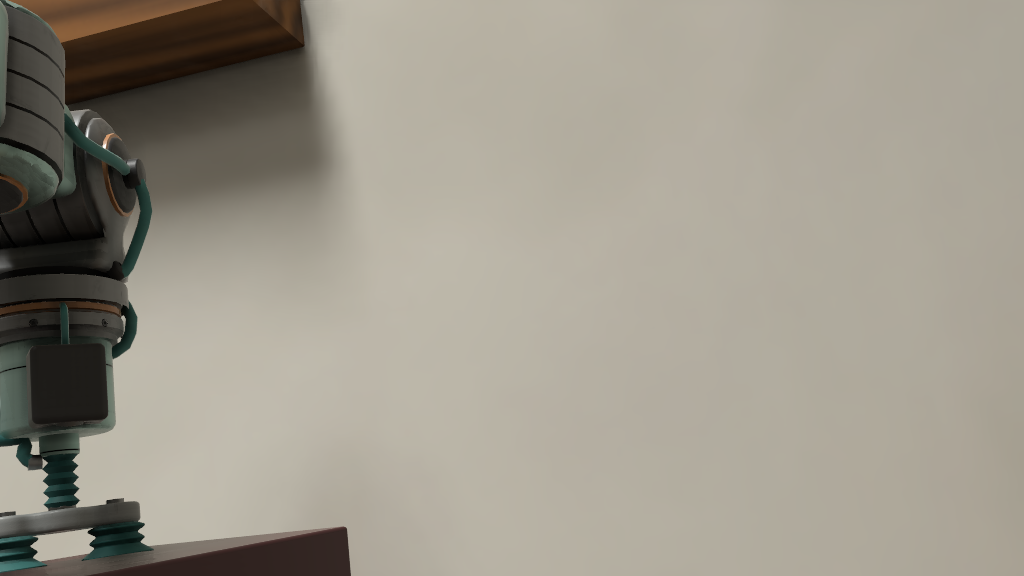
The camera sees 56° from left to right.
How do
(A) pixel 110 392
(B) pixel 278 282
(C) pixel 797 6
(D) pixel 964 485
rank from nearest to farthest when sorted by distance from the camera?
(A) pixel 110 392 → (D) pixel 964 485 → (C) pixel 797 6 → (B) pixel 278 282

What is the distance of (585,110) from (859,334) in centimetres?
26.2

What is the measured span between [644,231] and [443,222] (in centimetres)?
15.8

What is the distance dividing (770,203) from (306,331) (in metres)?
0.373

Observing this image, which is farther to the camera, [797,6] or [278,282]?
[278,282]

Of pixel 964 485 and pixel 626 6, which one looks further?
pixel 626 6

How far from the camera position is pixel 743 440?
0.685 meters

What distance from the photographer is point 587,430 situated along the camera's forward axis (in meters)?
0.712

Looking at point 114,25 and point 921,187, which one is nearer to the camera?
point 921,187

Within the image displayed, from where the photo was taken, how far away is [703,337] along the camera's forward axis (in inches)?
27.66

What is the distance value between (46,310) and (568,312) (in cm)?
37.7

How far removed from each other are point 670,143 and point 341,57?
28.5 centimetres

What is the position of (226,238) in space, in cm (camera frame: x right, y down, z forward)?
(-23.8, -4.1, 80.7)

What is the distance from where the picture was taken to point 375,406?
75.4cm

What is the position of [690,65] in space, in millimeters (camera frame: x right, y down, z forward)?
(135, -169, 736)

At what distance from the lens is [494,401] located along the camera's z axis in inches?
28.83

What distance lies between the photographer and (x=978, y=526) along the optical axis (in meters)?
0.642

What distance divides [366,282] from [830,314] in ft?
1.155

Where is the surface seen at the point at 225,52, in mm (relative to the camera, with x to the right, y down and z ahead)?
(-239, -196, 808)

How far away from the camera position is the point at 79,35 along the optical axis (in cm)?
75.1

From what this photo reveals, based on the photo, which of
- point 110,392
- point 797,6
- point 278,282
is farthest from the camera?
point 278,282

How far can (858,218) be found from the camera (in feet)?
2.263

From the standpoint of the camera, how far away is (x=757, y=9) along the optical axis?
2.395ft
